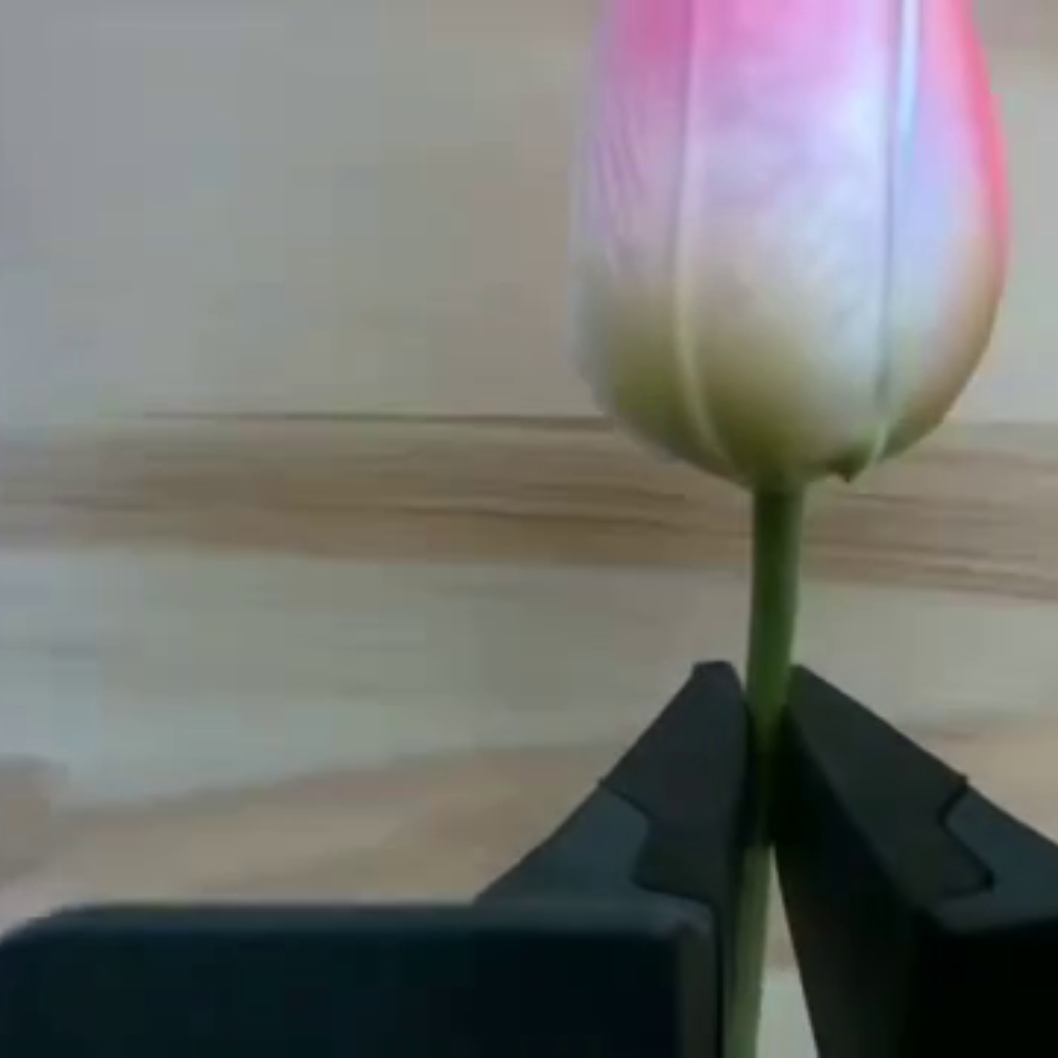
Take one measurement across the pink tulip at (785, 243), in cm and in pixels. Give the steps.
Physical size ~ 3.8 cm
Edges: (577, 243), (1006, 243)
Size in the image = 1006 - 577 = 429 px
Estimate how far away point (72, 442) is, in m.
0.107
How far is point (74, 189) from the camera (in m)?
0.100
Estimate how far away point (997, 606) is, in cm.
13.5
